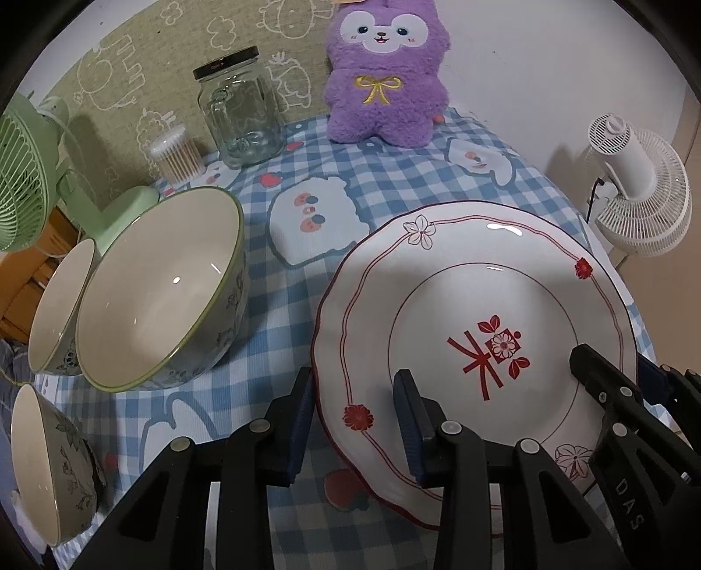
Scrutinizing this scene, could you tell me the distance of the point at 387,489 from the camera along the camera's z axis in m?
0.087

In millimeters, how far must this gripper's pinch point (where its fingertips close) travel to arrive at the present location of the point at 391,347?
24

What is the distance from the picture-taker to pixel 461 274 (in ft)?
0.492

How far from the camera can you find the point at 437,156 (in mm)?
236

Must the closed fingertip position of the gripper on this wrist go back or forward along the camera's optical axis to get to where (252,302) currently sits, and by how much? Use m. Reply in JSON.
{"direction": "forward", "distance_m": 0.039}

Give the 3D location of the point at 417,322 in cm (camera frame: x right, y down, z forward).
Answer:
(3.4, 0.8, 14.3)

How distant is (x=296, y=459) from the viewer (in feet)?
0.241

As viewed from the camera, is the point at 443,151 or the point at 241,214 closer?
the point at 241,214

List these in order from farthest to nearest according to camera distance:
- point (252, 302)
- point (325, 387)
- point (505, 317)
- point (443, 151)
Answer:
point (443, 151)
point (252, 302)
point (505, 317)
point (325, 387)

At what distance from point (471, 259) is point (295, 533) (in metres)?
0.183

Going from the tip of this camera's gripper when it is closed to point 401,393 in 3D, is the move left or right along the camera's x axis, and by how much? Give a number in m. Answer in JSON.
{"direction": "right", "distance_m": 0.019}

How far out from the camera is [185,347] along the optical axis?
0.279 ft

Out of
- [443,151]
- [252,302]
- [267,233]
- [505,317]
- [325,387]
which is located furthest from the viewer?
[443,151]

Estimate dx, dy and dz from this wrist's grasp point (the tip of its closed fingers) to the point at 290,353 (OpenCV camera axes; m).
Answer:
(-0.036, -0.008, 0.018)

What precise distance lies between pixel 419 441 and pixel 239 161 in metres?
0.316

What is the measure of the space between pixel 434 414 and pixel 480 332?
7.2cm

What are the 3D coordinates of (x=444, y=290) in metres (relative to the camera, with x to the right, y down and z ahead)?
(0.052, -0.009, 0.148)

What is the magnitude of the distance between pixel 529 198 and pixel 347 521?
27.6 cm

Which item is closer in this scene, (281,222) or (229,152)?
(281,222)

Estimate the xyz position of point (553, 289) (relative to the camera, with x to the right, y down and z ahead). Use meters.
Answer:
(0.121, -0.011, 0.131)

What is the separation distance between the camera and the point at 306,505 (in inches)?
4.21

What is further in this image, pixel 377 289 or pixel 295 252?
pixel 295 252

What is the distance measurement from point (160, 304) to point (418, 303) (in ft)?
0.544

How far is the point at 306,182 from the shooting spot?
0.748ft

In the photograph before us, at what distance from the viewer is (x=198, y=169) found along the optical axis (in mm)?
274

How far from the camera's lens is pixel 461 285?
0.148 m

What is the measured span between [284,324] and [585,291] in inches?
7.32
